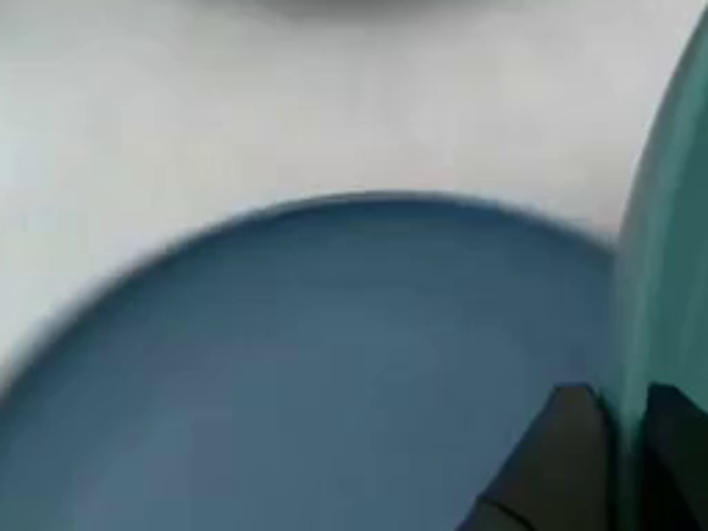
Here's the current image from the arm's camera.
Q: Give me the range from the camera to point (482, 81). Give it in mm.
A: 275
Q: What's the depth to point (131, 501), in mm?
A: 272
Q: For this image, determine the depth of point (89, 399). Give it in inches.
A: 11.0
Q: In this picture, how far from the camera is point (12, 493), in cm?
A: 28.0
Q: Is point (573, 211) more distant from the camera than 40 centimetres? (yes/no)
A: No.
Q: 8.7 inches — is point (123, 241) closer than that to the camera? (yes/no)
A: No.
